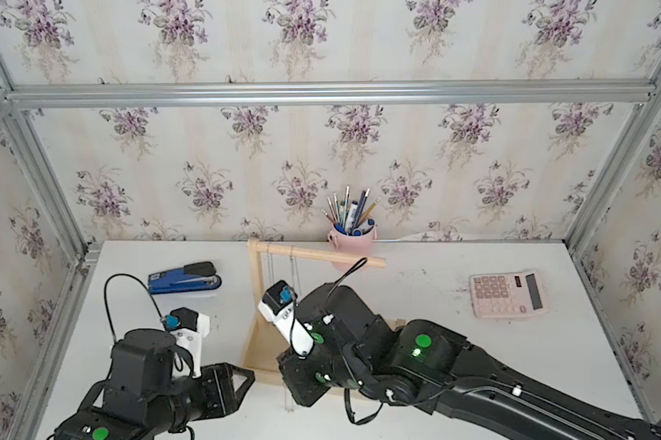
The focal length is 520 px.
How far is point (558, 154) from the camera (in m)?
1.105
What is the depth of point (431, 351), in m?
0.506
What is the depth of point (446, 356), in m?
0.502
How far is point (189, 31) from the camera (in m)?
0.905
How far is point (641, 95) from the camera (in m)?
0.970
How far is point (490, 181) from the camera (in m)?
1.161
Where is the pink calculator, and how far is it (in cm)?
(495, 296), 111.6 cm
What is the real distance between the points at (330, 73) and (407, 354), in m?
0.664
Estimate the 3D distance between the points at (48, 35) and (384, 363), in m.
0.829
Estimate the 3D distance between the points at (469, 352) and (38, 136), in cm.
94.2
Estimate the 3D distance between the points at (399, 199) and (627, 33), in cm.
51.0
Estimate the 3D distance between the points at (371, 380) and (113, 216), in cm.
89.6
